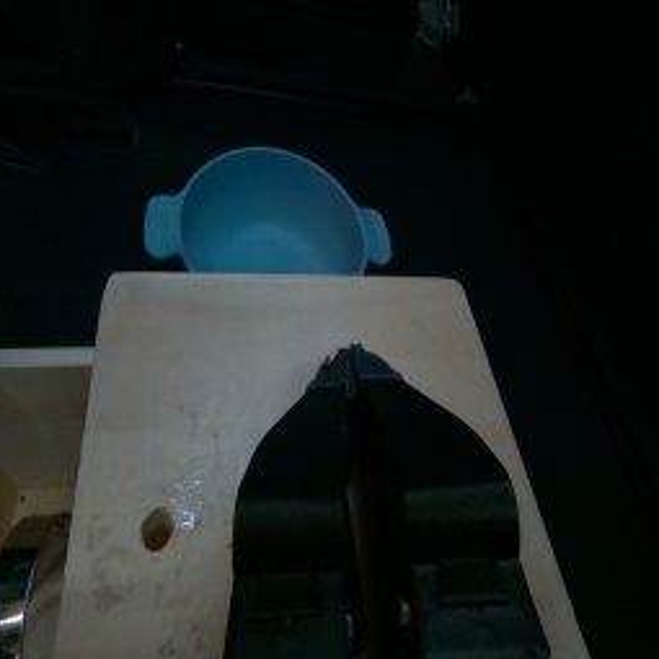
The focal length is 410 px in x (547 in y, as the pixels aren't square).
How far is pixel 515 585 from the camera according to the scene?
0.069 metres

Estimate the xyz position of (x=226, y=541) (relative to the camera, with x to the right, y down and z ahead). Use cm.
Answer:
(-2.3, 3.5, 8.8)

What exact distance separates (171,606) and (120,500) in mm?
21

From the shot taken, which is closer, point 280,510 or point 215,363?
point 280,510

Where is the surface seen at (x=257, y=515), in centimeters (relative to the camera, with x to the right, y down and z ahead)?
(-1.3, 2.5, 7.1)

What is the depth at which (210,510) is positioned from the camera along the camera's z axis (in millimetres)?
90

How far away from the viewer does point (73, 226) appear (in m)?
0.234

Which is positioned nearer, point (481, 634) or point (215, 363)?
point (481, 634)

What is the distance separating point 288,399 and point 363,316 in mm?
32

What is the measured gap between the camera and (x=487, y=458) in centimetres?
7.9

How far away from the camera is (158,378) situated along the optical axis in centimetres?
10.1

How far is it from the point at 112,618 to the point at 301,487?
4.2cm

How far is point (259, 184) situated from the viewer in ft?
0.784

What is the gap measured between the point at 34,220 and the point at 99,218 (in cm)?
3.3

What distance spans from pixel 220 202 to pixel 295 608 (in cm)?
18.7

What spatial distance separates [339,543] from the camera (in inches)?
2.77

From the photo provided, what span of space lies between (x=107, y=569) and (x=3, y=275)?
0.190 metres

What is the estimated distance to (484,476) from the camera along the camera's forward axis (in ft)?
0.245

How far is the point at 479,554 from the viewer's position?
7.1 centimetres

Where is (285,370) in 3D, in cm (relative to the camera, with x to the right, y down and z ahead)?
(-1.2, 0.8, 11.0)
